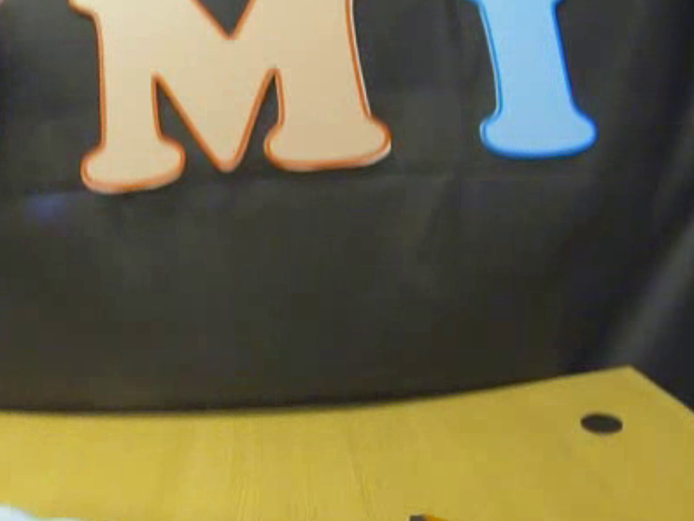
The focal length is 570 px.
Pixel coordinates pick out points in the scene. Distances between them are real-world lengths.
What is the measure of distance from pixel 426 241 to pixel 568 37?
0.369 metres

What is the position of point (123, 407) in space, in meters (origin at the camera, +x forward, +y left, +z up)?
(0.663, 0.287, -0.218)

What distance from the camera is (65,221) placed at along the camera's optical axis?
1.896 ft

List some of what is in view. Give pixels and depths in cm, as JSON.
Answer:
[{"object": "wooden table", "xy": [300, 488], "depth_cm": 50.5}]

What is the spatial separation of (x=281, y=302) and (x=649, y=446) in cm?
47.0

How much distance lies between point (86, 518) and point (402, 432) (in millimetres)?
355

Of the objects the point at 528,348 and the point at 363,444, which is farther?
the point at 528,348

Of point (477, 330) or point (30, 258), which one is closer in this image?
point (30, 258)

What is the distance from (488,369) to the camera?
727 mm

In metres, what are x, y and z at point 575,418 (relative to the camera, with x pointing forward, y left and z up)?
(0.606, -0.279, -0.205)

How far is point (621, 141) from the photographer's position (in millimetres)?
689

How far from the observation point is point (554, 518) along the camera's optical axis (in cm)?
43.4

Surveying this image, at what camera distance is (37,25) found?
50.6 cm

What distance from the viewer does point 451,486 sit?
0.499 m

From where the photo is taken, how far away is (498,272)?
0.694m

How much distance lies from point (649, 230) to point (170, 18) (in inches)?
27.18

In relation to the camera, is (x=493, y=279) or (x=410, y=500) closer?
(x=410, y=500)

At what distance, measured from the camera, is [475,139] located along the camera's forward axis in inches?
25.66
